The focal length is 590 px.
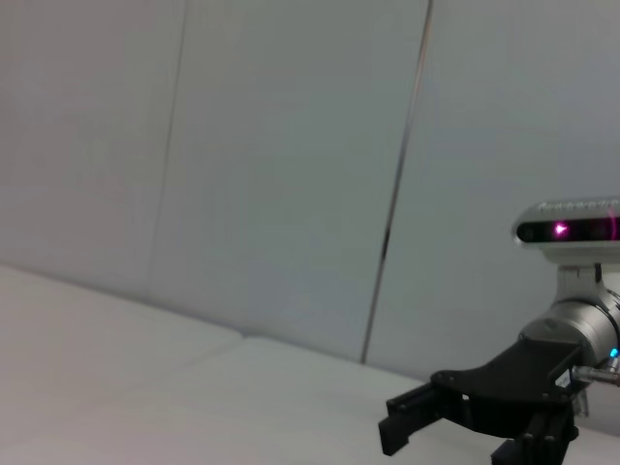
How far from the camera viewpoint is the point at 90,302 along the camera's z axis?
918 mm

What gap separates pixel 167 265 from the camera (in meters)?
0.94

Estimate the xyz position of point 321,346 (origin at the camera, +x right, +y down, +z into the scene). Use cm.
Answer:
(2.6, 16.0, 85.8)

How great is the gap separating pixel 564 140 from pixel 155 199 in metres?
0.60

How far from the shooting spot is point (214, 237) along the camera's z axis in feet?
2.99

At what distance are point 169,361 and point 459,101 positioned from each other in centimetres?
49.5

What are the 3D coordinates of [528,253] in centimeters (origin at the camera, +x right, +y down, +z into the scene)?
(28.4, 2.1, 75.0)

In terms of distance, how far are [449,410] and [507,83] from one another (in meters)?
0.51

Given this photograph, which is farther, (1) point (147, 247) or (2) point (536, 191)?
(1) point (147, 247)

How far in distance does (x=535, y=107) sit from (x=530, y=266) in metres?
0.20

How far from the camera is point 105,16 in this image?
3.149 ft

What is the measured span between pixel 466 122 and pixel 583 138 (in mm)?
139

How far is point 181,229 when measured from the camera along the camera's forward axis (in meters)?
0.93

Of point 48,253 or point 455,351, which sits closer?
point 455,351

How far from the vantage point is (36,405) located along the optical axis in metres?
0.56

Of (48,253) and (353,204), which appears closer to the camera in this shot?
(353,204)

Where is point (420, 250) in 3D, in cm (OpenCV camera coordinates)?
(15.9, 1.9, 79.9)

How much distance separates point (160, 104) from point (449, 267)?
50.9cm

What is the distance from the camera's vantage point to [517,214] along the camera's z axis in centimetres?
75.1

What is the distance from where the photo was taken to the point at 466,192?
2.537 ft

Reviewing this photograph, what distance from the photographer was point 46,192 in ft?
3.35
